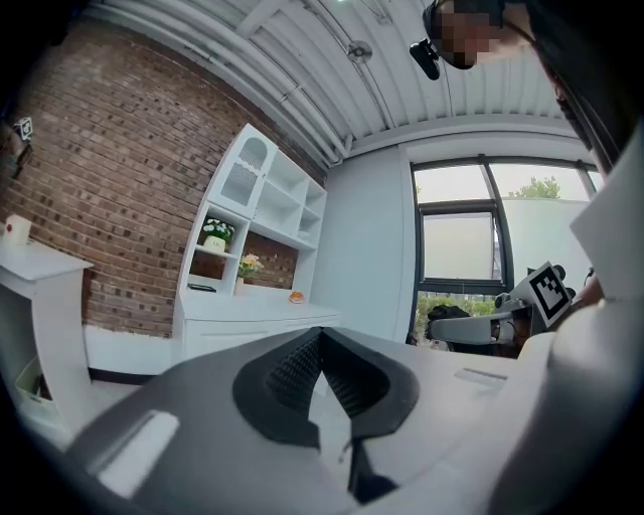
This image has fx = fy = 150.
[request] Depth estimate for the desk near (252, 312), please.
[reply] about 0.64 m
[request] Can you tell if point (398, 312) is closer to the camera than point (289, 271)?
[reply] yes
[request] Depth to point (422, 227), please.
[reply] about 1.48 m
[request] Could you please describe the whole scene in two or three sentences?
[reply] This is a wide, fisheye view of a room from a gripper, whose dark jaws are seen at the bottom centre. A brick wall and a white cabinet with shelves holding plants and flowers are on the left, and a dark-framed window is on the right. A person with a blurred face is partly visible at the top right, beneath a pale ceiling with exposed pipes.
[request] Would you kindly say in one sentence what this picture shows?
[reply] It shows a fisheye view past a gripper's dark jaws into a room with a white shelving cabinet, a large window and a person partly in view.
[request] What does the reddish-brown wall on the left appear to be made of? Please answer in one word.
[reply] Brick
